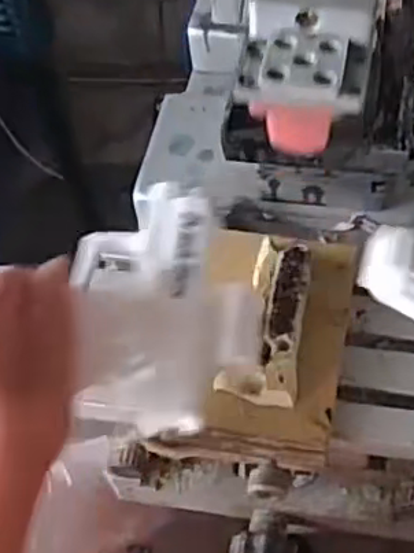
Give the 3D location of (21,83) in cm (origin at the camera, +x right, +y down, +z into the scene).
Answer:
(-35.9, -37.5, 154.8)

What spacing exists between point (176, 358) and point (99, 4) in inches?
57.37

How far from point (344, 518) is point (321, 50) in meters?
0.257

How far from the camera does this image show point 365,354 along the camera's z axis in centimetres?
41.3

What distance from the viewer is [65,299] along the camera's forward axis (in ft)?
1.085

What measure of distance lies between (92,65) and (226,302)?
1441 millimetres

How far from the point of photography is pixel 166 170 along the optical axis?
2.066ft

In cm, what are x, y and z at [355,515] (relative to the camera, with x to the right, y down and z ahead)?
(8.6, 13.8, 43.1)

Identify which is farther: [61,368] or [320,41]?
[320,41]

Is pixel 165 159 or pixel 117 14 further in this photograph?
pixel 117 14

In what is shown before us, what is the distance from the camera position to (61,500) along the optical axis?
0.675 metres

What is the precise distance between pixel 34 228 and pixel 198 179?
3.679 feet

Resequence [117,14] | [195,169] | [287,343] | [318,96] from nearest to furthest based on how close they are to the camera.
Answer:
1. [318,96]
2. [287,343]
3. [195,169]
4. [117,14]

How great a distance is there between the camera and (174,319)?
0.353 metres

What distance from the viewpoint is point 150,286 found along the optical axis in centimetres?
36.2

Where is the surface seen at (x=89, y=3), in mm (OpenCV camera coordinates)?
(-241, -568, 1650)

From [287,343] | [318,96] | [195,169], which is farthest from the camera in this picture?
[195,169]

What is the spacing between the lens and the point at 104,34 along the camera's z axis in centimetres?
167.1

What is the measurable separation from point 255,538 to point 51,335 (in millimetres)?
186

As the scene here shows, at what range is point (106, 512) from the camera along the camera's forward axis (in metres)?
0.730

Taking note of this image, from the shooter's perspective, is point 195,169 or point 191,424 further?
point 195,169

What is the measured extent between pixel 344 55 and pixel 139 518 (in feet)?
1.792

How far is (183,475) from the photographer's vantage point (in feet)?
1.489
